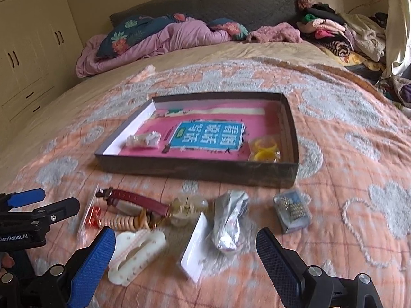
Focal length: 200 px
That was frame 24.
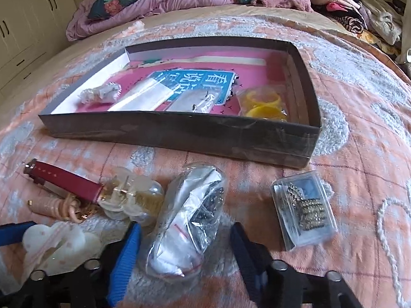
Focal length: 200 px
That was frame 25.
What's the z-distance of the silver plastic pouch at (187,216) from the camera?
10.5 centimeters
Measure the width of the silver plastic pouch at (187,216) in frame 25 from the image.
3.5 centimeters
